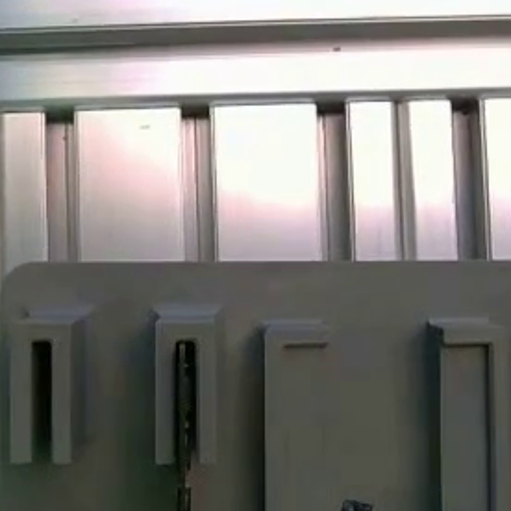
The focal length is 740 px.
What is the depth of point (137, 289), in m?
0.206
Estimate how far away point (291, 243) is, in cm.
21.2
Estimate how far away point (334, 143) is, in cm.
21.7
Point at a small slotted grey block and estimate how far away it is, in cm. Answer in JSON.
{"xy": [471, 384], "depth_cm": 19.6}
